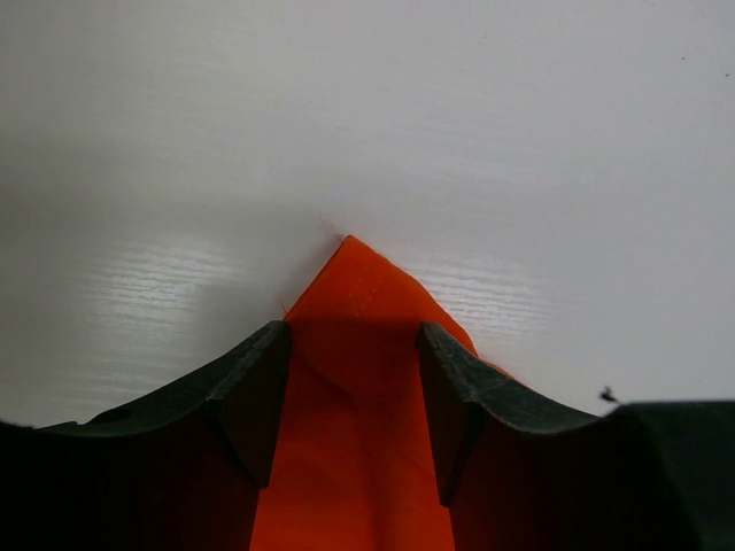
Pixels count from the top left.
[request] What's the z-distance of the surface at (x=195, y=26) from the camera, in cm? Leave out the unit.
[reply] 15.1
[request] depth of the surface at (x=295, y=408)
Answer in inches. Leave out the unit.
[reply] 6.2
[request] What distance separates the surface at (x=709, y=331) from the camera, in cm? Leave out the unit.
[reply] 19.8
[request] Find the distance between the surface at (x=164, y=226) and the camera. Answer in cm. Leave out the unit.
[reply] 15.0
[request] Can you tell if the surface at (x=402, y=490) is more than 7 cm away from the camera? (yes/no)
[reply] Yes.
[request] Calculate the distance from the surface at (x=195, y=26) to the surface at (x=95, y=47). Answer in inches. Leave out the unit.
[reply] 1.3
